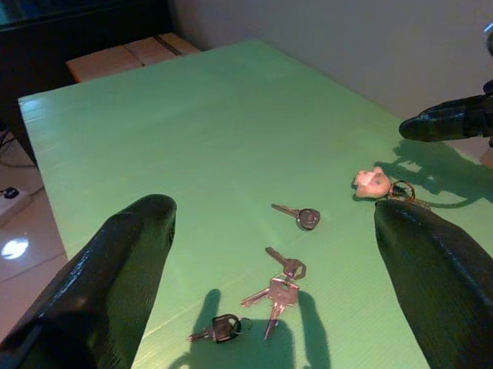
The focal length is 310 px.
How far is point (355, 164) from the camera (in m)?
0.40
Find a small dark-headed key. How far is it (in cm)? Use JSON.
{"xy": [225, 328], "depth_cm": 25.7}
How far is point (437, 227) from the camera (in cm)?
7.6
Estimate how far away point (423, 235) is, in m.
0.08
